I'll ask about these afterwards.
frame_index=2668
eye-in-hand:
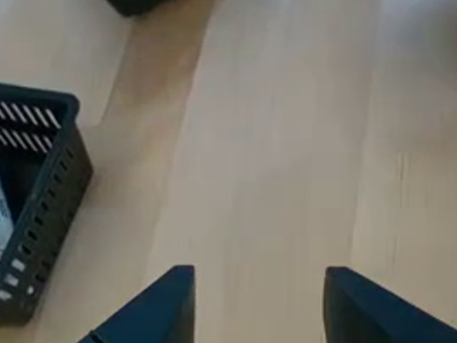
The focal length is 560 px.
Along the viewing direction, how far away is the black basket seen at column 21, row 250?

Approx. 23.0 cm.

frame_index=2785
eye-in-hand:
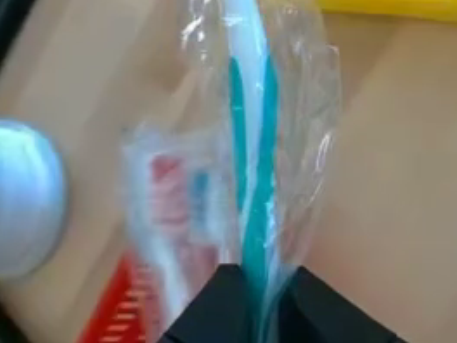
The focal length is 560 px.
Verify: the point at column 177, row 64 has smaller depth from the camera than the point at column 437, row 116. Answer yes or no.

No.

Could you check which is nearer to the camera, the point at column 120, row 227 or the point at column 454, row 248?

The point at column 454, row 248.

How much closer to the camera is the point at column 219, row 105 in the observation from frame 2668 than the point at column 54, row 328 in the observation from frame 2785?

5.7 cm.

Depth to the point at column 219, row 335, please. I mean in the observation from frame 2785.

Approx. 7.4 cm.

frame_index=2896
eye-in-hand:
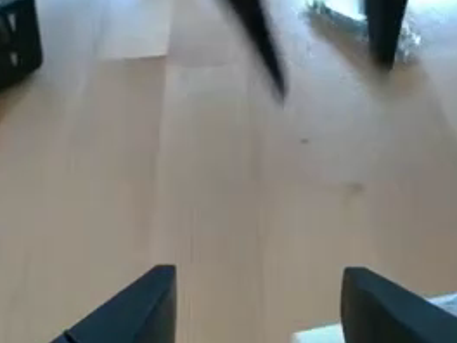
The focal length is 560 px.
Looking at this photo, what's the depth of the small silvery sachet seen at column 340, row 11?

Approx. 34.4 cm.

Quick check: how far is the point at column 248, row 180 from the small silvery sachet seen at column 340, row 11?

Approx. 14.4 cm.

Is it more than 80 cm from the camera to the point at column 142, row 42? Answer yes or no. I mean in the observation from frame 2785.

No.

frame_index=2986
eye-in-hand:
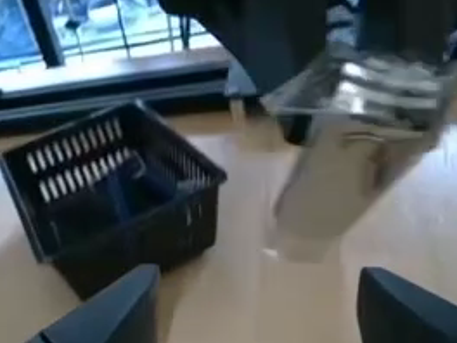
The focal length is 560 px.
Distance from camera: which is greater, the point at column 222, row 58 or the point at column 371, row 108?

The point at column 222, row 58.

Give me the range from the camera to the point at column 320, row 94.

Approx. 9.8 cm.

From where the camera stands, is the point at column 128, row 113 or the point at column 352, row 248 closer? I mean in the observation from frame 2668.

The point at column 352, row 248.

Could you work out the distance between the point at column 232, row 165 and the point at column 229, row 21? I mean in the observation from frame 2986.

Approx. 29.0 cm.

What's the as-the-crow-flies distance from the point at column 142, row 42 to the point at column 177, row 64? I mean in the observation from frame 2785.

Approx. 3.0 cm.

